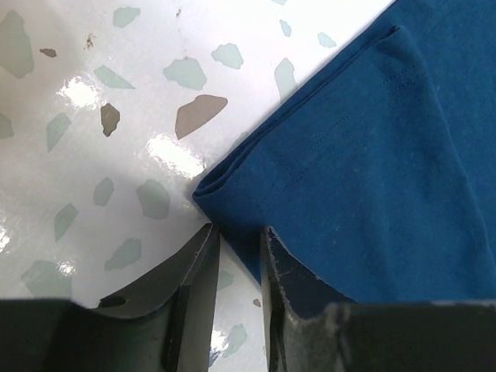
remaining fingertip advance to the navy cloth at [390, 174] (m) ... 0.047
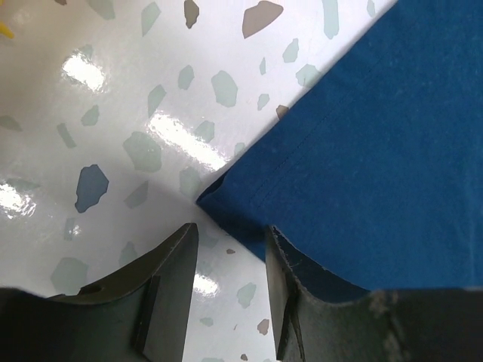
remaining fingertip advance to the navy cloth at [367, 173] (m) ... 0.052
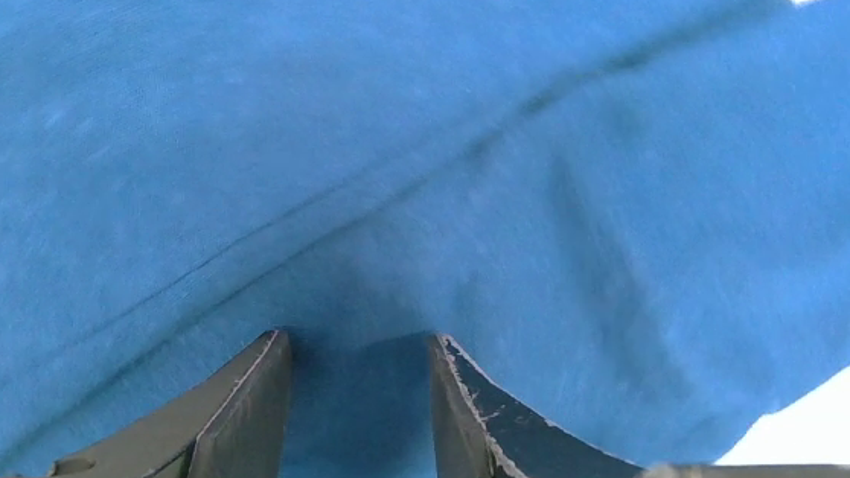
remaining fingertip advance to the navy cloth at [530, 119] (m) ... 0.039
